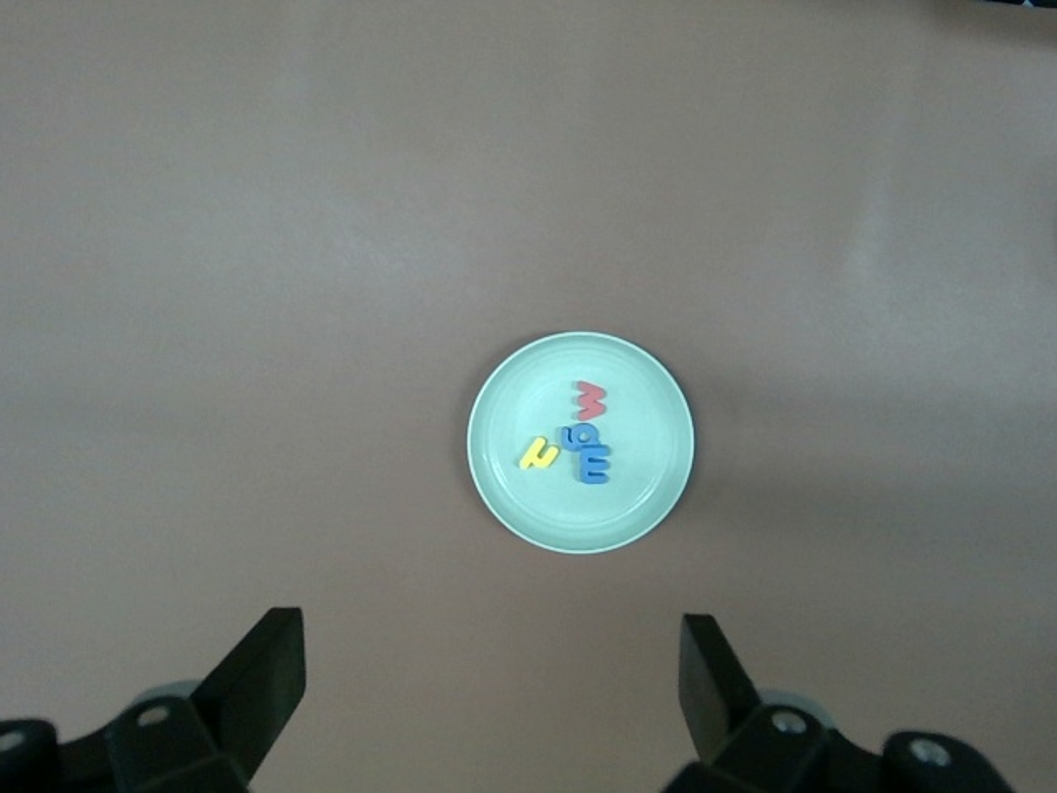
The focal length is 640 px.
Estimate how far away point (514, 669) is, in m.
0.624
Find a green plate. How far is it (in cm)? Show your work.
Location: (549, 504)
Opposite edges: (468, 442), (692, 442)
Size in the image = 692 - 468 = 224 px
Physical size ≈ 19.9 cm
Depth = focal length · physical size / size in the image = 640 · 19.9 / 224 = 56.9 cm
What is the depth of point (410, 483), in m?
0.602
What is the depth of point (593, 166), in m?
0.561
